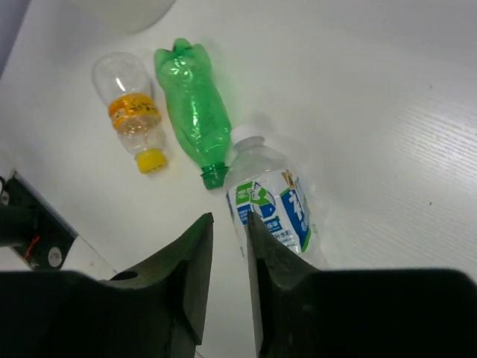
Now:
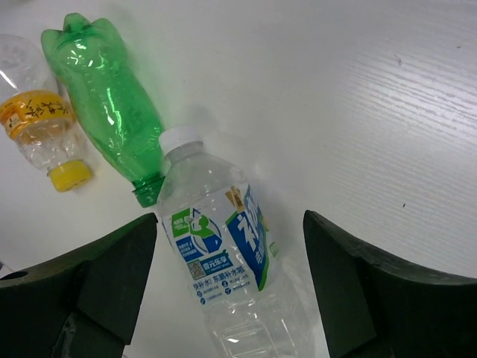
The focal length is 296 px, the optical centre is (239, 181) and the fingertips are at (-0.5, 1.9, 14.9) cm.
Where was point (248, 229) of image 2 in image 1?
[297, 203]
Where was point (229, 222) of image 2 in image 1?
[283, 195]
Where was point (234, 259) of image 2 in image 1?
[284, 223]
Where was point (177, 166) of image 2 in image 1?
[242, 154]
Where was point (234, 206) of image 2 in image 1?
[287, 184]
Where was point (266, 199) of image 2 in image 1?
[310, 192]
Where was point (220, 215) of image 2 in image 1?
[276, 188]
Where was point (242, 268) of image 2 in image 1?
[290, 232]
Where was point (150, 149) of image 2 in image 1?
[219, 145]
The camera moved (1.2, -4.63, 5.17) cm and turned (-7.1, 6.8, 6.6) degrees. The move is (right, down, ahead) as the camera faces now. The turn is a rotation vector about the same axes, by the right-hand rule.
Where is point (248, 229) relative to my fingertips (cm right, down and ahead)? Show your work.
Same point in image 1: (297, 203)
Lens distortion: small
With the camera's turn undone = (297, 203) rotated by (7.1, -6.8, -6.6) degrees = (261, 162)
Disparity in y = 162 - 229 = -67 px
Pixels from centre = 162 - 181 = -19 px
Depth = (focal length × move down - pixels from centre × move ahead) / disparity = (296 × (-4.63) - (-19) × 5.17) / (-67) = (-1370.48 - (-98.23)) / (-67) = -1272.25 / (-67) = 19.0 cm
Right of the camera = (x - centre x) × depth / focal length = (248 - 239) × 19.0 / 296 = 0.6 cm
Down from the camera = (y - centre y) × depth / focal length = (229 - 181) × 19.0 / 296 = 3.1 cm
Offset = (right, down, depth) - fingertips = (0.6, 3.1, 19.0) - (-0.5, 1.9, 14.9) = (1.1, 1.2, 4.1) cm
Between the fingers? no
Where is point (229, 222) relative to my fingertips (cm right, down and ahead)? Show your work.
Same point in image 1: (283, 195)
Lens distortion: small
With the camera's turn undone = (283, 195) rotated by (7.1, -6.8, -6.6) degrees = (247, 155)
Disparity in y = 155 - 222 = -67 px
Pixels from centre = 155 - 181 = -26 px
Depth = (focal length × move down - pixels from centre × move ahead) / disparity = (296 × (-4.63) - (-26) × 5.17) / (-67) = (-1370.48 - (-134.42)) / (-67) = -1236.06 / (-67) = 18.4 cm
Right of the camera = (x - centre x) × depth / focal length = (229 - 239) × 18.4 / 296 = -0.6 cm
Down from the camera = (y - centre y) × depth / focal length = (222 - 181) × 18.4 / 296 = 2.5 cm
Offset = (right, down, depth) - fingertips = (-0.6, 2.5, 18.4) - (-0.5, 1.9, 14.9) = (-0.1, 0.6, 3.5) cm
Between the fingers? no
